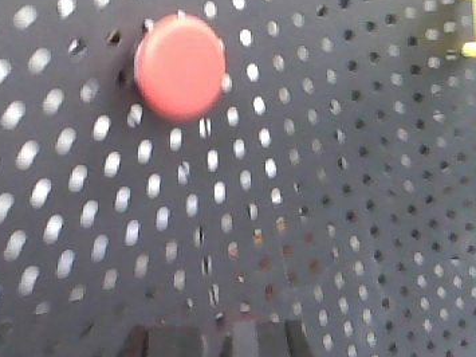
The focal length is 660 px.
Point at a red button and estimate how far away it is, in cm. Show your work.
Position in the image: (180, 65)
Edges: (147, 34), (215, 102)
Size in pixels = √((215 − 147)² + (102 − 34)²) = 96 px
Actual size ≈ 3.8 cm
Depth = focal length × actual size / size in pixels = 660 × 3.8 / 96 = 26.1 cm
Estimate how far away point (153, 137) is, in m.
0.28
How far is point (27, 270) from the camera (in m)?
0.26
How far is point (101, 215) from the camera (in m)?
0.27
